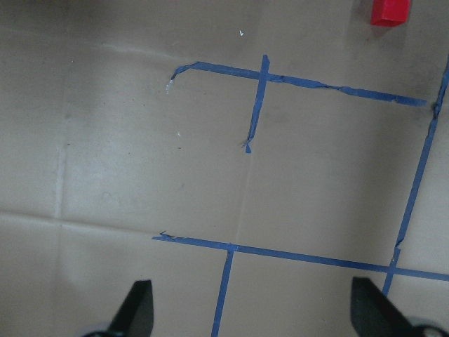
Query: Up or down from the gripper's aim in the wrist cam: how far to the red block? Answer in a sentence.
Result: Offset is 21.3 centimeters up.
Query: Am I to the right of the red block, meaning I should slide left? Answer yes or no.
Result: no
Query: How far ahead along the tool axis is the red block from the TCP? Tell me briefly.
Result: 24.5 centimeters forward.
